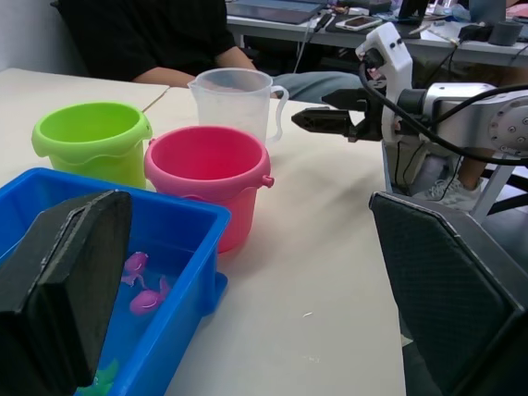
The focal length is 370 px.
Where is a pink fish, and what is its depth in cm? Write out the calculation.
Location: (149, 300)
Opposite edges: (132, 311), (168, 286)
Span in pixels = √((168 − 132)² + (311 − 286)²) = 44 px
Physical span ≈ 3.6 cm
Depth = focal length × physical span ÷ span in pixels = 370 × 3.6 ÷ 44 = 30.3 cm
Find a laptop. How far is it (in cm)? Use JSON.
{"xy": [286, 16], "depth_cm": 113.3}
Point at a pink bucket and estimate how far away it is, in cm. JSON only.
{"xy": [218, 166], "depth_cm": 38.5}
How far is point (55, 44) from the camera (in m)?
0.86
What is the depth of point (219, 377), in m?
0.26
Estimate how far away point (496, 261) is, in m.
0.06
